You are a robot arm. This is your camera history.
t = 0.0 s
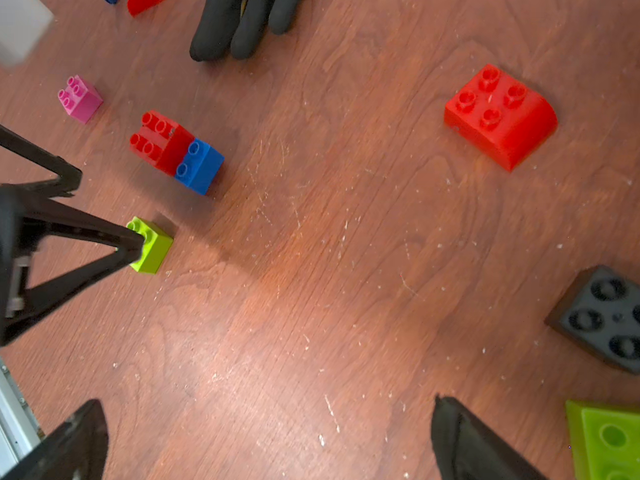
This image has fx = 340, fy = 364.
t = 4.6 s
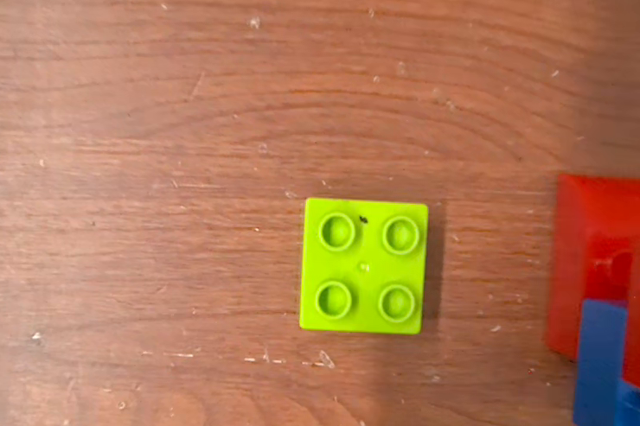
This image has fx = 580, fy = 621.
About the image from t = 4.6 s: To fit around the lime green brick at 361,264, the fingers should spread 0.032 metres.
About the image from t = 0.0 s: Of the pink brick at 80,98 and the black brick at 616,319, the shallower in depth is the black brick.
